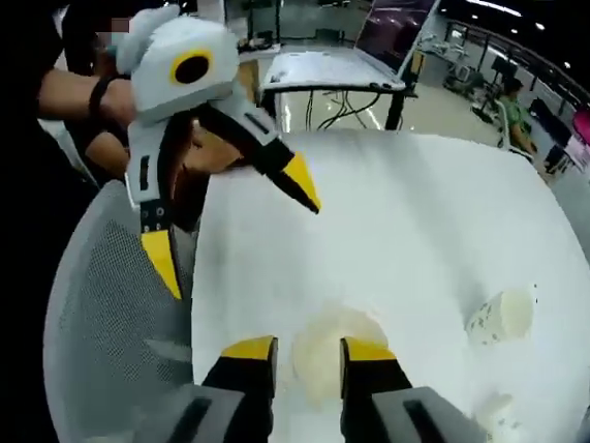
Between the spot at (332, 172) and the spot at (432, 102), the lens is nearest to the spot at (332, 172).
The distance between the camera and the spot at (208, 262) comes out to 29.6 cm.
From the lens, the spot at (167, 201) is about 13.7 cm away.
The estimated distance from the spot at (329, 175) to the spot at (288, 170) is 23.4 cm.
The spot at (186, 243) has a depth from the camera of 30.9 cm.
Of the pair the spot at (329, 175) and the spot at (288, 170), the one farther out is the spot at (329, 175).
